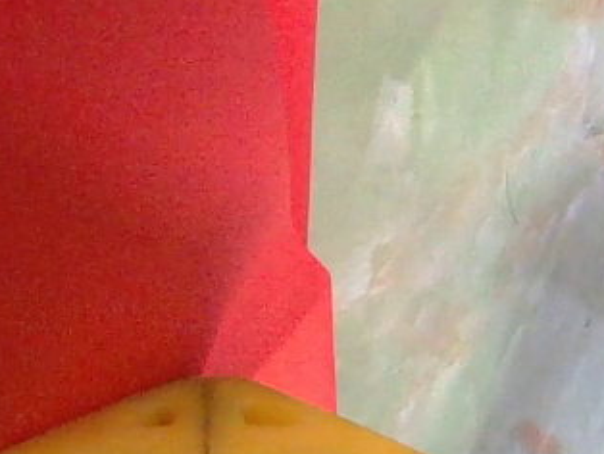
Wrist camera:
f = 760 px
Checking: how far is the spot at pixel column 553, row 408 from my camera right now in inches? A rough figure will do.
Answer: The camera's distance to the spot at pixel column 553, row 408 comes out to 11 inches.
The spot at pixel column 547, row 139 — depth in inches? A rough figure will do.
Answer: The distance from the camera to the spot at pixel column 547, row 139 is 8 inches.
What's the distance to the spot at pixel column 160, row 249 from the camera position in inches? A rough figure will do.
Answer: The distance from the camera to the spot at pixel column 160, row 249 is 3 inches.
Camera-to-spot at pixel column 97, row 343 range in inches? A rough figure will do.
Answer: The camera depth at the spot at pixel column 97, row 343 is 3 inches.
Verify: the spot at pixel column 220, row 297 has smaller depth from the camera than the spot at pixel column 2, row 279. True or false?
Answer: false
